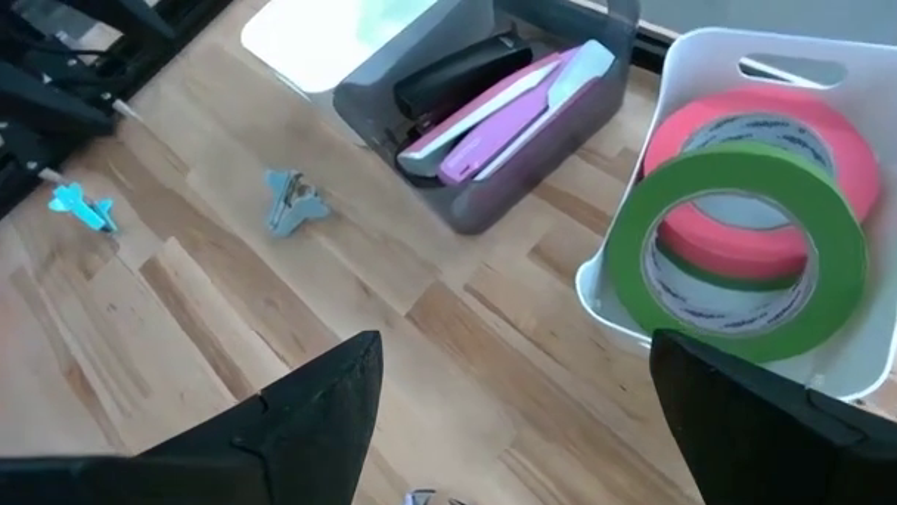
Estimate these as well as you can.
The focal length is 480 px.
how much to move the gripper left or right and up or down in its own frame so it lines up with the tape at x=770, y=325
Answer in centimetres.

In gripper coordinates, pointing the fingers straight at the tape at x=770, y=325 calls for a shift of 14.3 cm to the right and 6.1 cm down.

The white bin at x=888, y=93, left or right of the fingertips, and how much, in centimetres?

It comes to 21.5 cm to the right.

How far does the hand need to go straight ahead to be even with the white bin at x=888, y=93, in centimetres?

Around 18.4 cm to go.

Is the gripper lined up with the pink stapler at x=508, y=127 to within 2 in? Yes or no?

Yes.

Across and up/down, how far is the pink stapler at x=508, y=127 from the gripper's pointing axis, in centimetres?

Shift 1.0 cm to the right and 2.7 cm up.

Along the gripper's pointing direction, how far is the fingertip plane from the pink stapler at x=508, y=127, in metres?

0.277 m ahead.

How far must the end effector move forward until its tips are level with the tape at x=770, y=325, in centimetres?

12.9 cm ahead.

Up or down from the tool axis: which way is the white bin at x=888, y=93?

In gripper coordinates, pointing straight at the white bin at x=888, y=93 requires the gripper to move up.

